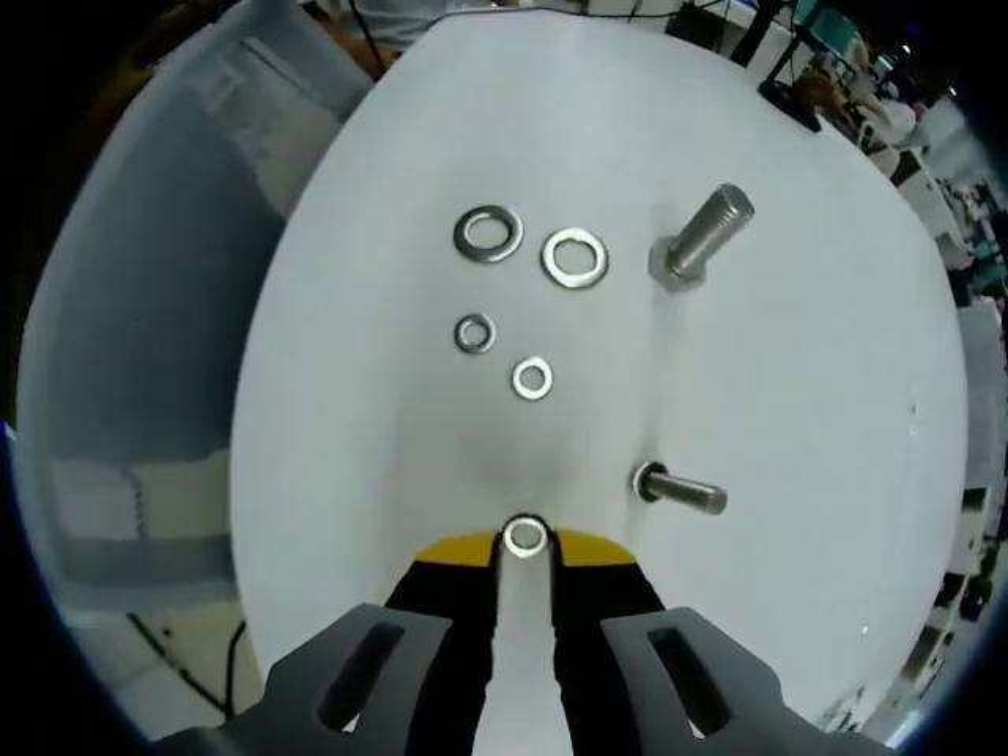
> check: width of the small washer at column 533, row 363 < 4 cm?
Yes
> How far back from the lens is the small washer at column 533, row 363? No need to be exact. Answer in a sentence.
The small washer at column 533, row 363 appears at a camera distance of 15 cm.
